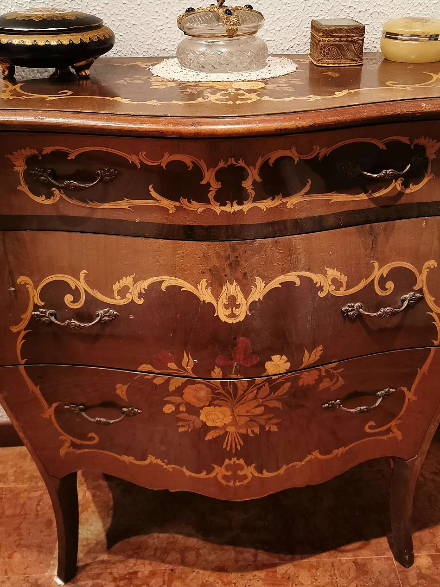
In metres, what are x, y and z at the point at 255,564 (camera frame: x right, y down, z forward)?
(0.08, 0.58, 1.31)

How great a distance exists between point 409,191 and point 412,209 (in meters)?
0.03

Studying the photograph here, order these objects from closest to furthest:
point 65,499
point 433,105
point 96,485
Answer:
1. point 433,105
2. point 65,499
3. point 96,485

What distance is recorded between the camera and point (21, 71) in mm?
1209

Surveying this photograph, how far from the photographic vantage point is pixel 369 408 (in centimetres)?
105

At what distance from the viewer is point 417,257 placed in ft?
3.06

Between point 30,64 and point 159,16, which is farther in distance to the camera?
point 159,16

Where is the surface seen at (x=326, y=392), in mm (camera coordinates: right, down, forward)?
(180, 168, 1016)

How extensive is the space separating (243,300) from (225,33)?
461 mm

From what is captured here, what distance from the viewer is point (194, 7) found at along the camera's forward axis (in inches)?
45.8

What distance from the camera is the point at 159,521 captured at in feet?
4.65

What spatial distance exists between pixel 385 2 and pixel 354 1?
6cm

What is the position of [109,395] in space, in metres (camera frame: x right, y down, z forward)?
(-0.19, 0.17, 1.03)

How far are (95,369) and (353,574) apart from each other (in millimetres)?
723

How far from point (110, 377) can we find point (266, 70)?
0.59 meters

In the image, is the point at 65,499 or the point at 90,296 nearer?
the point at 90,296

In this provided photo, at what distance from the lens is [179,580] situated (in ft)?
4.20

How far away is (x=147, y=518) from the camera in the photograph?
4.67ft

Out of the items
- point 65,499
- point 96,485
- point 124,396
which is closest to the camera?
point 124,396

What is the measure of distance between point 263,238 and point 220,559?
2.59 ft

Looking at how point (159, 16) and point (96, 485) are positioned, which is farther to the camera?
point (96, 485)

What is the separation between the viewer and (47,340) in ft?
3.24

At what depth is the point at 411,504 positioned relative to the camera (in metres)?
1.22
